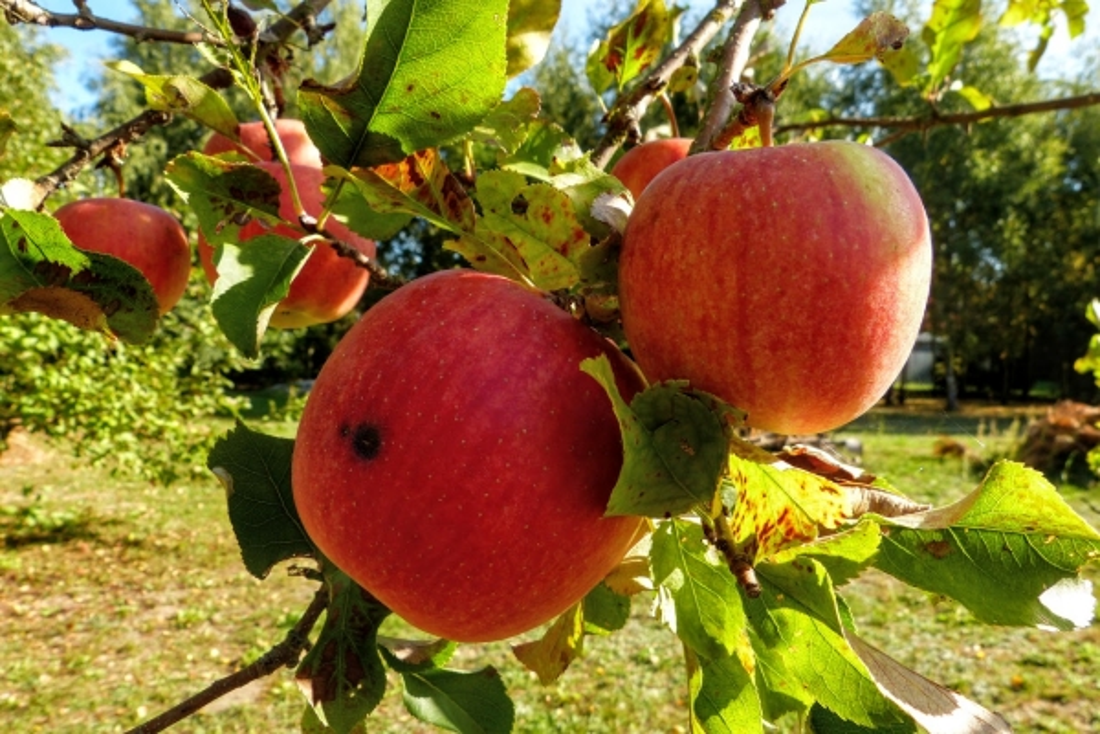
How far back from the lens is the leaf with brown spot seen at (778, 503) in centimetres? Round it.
25 cm.
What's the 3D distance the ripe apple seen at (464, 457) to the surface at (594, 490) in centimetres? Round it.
3 cm.
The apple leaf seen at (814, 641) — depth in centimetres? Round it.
29 cm.
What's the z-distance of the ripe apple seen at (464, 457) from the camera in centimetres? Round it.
26 cm.
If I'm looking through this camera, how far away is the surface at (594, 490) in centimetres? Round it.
27 cm.
